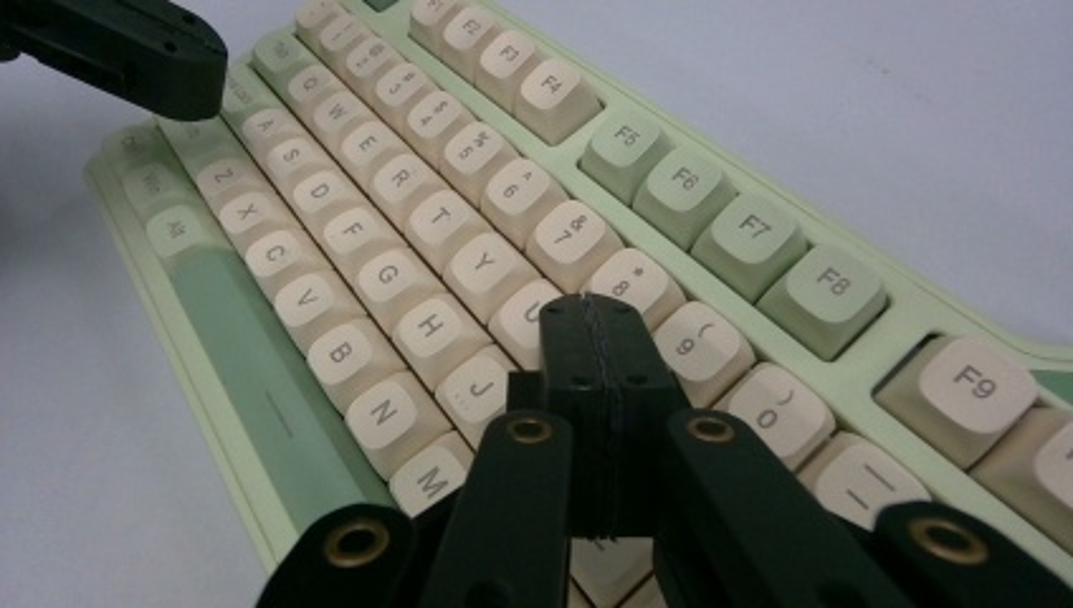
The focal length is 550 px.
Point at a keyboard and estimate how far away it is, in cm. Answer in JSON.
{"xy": [431, 181], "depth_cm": 14.4}
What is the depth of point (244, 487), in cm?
11.9
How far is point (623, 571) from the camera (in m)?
0.077
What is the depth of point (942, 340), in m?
0.100
